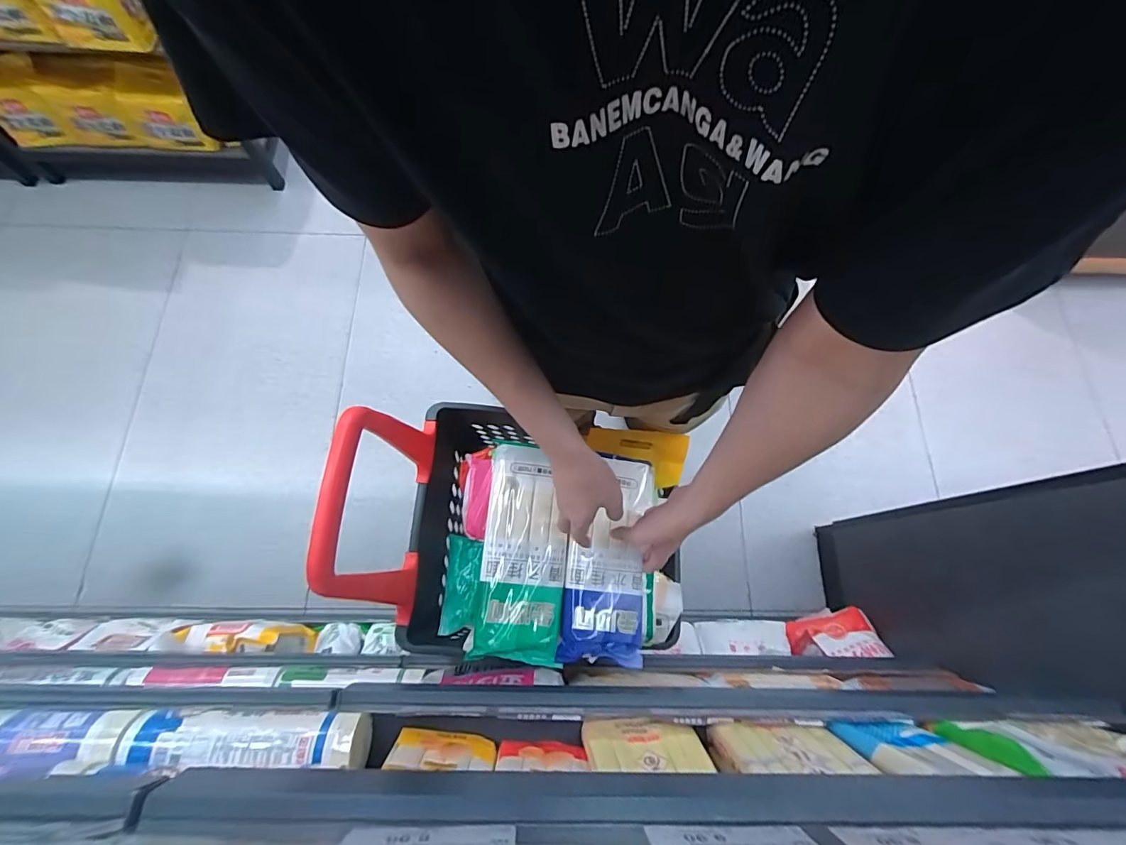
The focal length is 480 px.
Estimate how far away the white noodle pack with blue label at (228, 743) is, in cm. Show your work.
Edge pixels: (128, 740), (371, 740)
Actual span ≈ 27.0 cm
Apparent span = 371 − 128 = 243 px
Depth = focal length × actual span ÷ apparent span = 480 × 27.0 ÷ 243 = 53.3 cm
